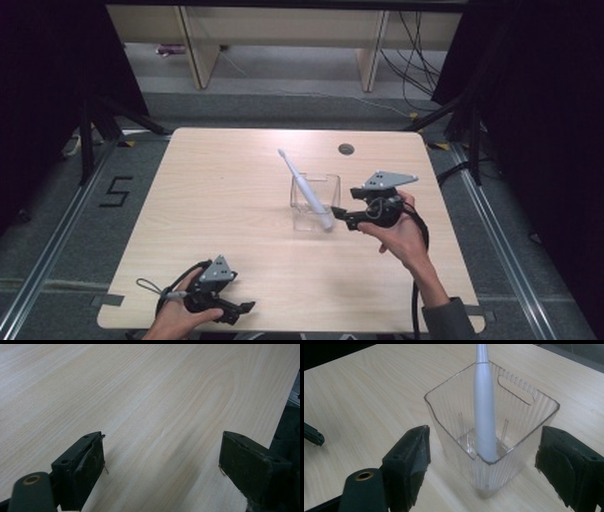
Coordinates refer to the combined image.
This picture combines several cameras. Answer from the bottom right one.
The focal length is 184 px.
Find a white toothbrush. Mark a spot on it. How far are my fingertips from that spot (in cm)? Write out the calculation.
Where the fingertips would meet: at (482, 435), depth ≈ 11.2 cm
White toothbrush: at (484, 408), depth ≈ 20.5 cm
Forward = object depth − fingertip depth = 20.5 − 11.2 = 9.3 cm
Right of the fingertips ≈ 1.0 cm
Down from the fingertips ≈ -2.5 cm
Total distance = √(forward² + right² + down²) = √(9.3² + 1.0² + (-2.5)²) = 9.7 cm
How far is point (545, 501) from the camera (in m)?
0.228
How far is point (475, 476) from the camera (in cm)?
19.8
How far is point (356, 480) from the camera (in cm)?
6.1
